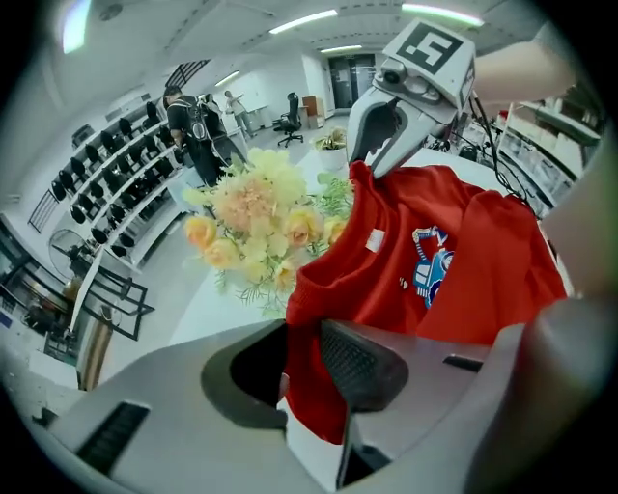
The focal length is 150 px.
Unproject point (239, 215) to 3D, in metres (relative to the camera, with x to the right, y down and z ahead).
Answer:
(-0.067, -0.032, 0.139)

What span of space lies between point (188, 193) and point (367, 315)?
199 mm

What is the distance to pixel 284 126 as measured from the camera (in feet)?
8.638

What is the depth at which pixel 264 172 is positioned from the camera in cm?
13.9

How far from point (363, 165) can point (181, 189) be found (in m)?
2.013

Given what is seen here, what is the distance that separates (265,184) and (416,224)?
168mm

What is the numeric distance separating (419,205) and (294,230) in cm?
14.3

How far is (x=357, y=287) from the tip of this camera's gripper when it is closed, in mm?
40

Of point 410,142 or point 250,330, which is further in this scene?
point 410,142

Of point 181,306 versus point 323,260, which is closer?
point 323,260

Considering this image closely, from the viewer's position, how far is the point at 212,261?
0.445 feet

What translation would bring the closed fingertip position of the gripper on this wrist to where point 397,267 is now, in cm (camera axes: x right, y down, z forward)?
(7.5, -3.4, 0.9)

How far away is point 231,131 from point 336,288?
11.920 feet

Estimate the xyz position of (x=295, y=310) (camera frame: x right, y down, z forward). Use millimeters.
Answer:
(-7, 47, 101)

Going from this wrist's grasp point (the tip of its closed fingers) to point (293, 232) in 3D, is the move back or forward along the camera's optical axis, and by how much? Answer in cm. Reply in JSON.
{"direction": "forward", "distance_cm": 3.1}

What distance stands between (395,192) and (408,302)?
0.404ft

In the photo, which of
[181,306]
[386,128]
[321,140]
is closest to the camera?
[386,128]

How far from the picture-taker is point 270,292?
145 mm

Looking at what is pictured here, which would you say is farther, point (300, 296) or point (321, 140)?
point (321, 140)

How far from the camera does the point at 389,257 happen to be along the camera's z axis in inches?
5.08

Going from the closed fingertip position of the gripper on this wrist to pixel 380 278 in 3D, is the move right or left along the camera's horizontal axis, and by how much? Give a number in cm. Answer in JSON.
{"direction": "right", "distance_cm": 5.9}

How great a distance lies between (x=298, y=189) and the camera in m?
0.161

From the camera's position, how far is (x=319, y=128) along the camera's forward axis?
139.86 inches

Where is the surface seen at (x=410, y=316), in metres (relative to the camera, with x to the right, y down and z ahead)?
(0.101, 0.068, 0.113)

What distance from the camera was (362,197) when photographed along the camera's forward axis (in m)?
0.138

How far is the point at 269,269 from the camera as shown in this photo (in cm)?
14.0

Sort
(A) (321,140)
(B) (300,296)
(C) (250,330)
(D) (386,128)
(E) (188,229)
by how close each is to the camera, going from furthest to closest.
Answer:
(A) (321,140)
(D) (386,128)
(E) (188,229)
(B) (300,296)
(C) (250,330)
